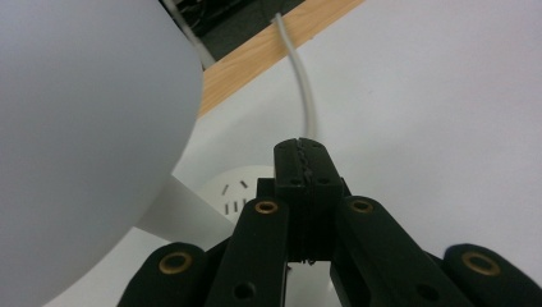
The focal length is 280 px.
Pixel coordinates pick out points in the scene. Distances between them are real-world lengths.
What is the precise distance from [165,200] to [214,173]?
0.139 m

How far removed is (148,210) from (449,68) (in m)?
0.233

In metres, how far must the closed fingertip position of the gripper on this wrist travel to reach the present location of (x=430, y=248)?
0.102

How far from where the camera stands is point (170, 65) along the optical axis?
0.061 metres

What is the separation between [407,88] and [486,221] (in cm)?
11.0

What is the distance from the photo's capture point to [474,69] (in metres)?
0.206

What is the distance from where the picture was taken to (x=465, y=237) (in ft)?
0.503

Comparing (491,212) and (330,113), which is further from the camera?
(330,113)

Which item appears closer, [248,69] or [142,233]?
[142,233]

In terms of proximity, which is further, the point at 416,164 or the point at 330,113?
the point at 330,113

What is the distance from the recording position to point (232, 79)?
0.328 metres

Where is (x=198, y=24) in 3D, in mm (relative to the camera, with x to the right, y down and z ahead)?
(-461, -821, 1761)

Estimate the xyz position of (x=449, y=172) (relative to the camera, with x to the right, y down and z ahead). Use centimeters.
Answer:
(11.3, 1.2, 17.4)

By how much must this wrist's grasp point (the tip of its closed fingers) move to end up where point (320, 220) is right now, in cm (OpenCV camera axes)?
(0.4, 1.1, -3.8)

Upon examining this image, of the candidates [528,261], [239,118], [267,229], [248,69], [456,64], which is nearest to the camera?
[267,229]

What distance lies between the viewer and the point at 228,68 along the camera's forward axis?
342 millimetres

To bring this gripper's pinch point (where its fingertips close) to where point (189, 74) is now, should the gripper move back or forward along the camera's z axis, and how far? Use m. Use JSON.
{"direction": "back", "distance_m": 0.046}

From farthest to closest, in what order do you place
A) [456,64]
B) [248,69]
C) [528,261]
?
1. [248,69]
2. [456,64]
3. [528,261]

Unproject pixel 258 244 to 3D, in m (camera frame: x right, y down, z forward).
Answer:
(-0.003, 0.019, 0.057)

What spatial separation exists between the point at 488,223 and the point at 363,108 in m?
0.112

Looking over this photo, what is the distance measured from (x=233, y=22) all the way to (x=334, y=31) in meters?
1.582

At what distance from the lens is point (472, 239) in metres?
0.152

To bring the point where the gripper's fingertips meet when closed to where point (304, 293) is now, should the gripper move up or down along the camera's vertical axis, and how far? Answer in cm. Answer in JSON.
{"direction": "down", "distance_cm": 6.3}

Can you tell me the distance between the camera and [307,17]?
0.338 metres

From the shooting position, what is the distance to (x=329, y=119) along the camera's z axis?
228mm

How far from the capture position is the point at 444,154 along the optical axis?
0.181 m

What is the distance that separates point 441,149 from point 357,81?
9.0cm
